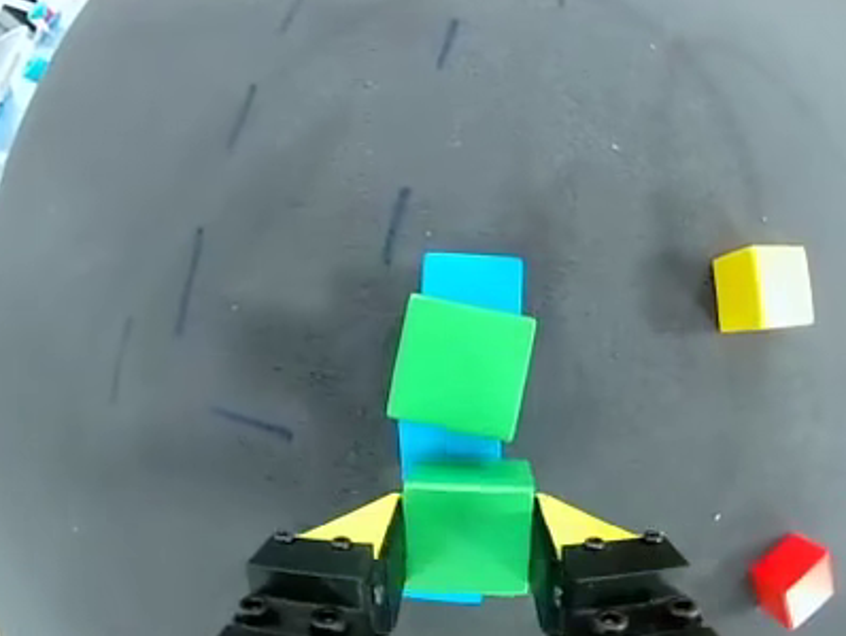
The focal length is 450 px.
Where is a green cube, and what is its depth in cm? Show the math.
Location: (462, 362)
Endpoints: (399, 355), (524, 380)
Span in pixels = √((524 − 399)² + (380 − 355)²) = 127 px
Real span ≈ 3.1 cm
Distance = focal length × real span / span in pixels = 450 × 3.1 / 127 = 11.0 cm
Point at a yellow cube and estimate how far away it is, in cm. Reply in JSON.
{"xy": [759, 279], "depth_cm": 13.5}
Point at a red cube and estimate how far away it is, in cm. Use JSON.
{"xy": [793, 577], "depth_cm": 13.3}
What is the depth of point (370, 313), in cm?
16.4
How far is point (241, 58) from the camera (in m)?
0.170
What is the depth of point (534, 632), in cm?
15.7
